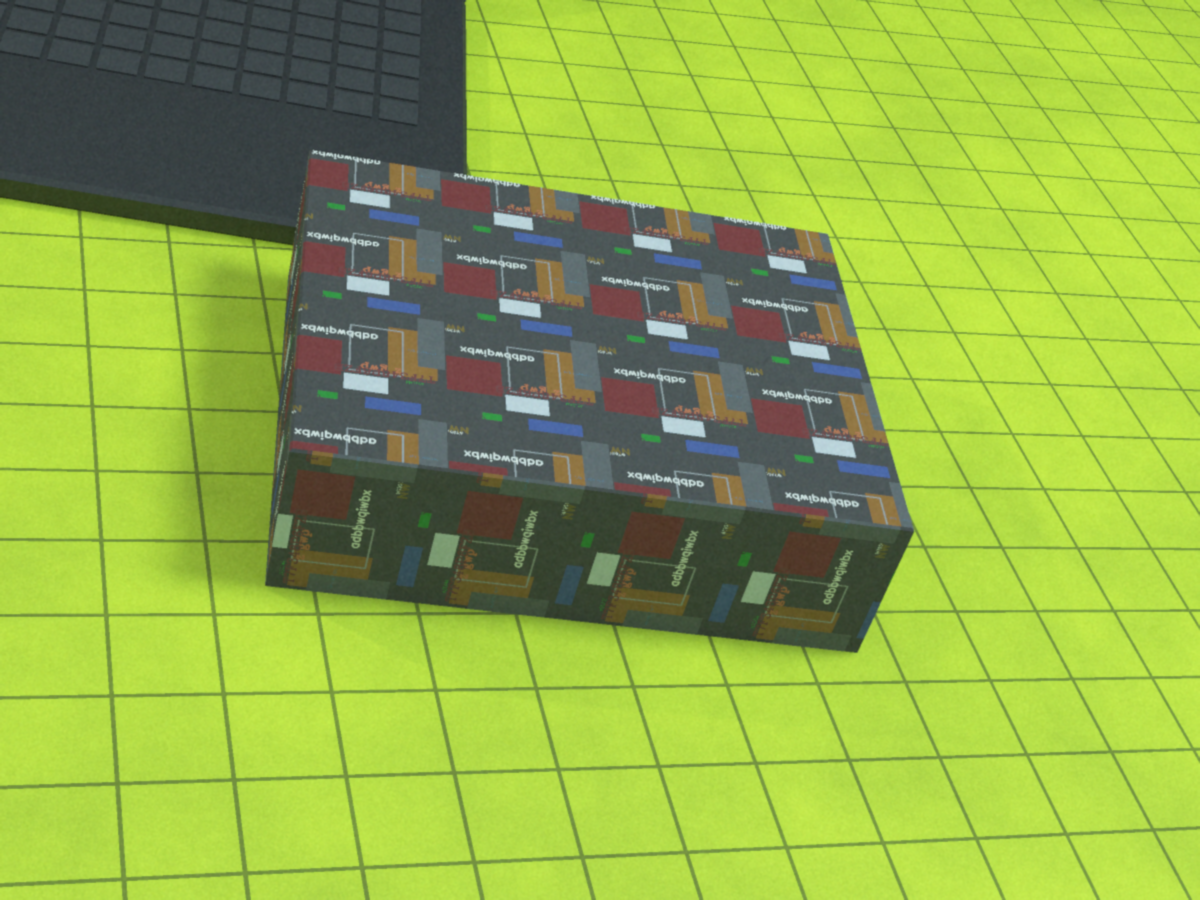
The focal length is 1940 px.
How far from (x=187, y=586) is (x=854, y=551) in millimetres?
207

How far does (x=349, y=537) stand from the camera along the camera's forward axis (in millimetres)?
588

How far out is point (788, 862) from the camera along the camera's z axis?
566mm

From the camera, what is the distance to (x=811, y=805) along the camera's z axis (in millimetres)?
585

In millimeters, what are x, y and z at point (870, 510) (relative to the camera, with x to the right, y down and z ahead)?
(85, 19, 606)

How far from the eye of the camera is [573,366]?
626 mm

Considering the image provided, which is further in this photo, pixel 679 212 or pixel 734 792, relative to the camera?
pixel 679 212

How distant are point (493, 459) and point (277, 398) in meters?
0.119

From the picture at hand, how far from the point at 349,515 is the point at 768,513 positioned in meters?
0.128

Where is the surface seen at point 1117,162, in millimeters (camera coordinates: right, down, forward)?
(255, -141, 953)

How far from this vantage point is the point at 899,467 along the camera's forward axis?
0.723m

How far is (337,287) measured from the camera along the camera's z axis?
2.059 feet

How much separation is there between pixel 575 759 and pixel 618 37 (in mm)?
455

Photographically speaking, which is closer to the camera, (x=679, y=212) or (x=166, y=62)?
(x=679, y=212)

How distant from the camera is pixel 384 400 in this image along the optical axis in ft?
1.936

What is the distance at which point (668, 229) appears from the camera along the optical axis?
2.301 feet

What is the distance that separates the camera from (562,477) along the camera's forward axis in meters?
0.583

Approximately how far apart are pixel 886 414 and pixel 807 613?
14.5cm

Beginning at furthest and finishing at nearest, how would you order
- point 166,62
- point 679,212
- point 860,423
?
1. point 166,62
2. point 679,212
3. point 860,423

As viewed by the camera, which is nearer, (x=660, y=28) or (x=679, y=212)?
(x=679, y=212)

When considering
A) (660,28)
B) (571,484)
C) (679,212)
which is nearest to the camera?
(571,484)

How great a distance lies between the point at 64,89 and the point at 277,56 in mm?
96

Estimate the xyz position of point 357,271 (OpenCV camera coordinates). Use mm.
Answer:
(-80, -59, 637)
